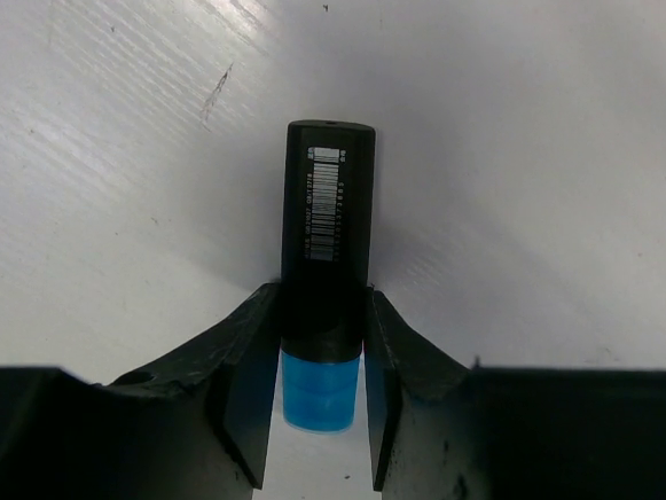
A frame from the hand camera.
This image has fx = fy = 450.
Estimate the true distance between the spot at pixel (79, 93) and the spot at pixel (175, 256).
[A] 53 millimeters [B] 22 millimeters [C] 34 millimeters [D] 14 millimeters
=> A
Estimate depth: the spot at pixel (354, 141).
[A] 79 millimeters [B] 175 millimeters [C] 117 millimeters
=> C
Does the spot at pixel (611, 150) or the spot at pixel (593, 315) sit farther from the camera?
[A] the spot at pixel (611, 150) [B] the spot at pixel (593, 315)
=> B
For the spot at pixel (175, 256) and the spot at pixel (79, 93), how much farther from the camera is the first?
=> 22 millimeters
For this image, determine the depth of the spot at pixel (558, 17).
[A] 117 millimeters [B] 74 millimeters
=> A
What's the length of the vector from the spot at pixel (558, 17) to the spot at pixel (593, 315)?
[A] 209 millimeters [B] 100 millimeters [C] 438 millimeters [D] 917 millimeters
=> B
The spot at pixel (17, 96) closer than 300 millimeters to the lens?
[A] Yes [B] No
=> A
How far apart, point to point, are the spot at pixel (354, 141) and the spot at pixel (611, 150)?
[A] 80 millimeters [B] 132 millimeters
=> A
